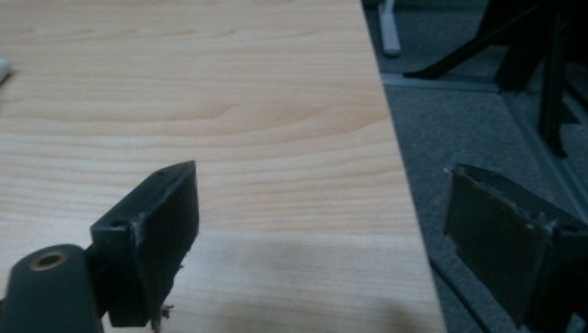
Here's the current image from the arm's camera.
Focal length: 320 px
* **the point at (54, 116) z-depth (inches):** 7
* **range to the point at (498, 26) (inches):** 40
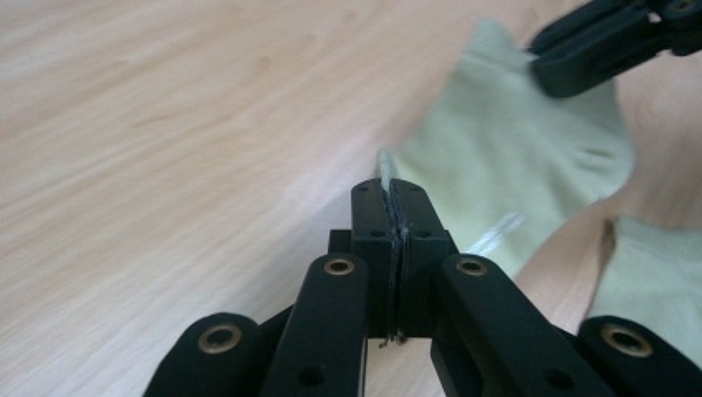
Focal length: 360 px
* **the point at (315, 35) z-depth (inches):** 11
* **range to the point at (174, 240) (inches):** 7
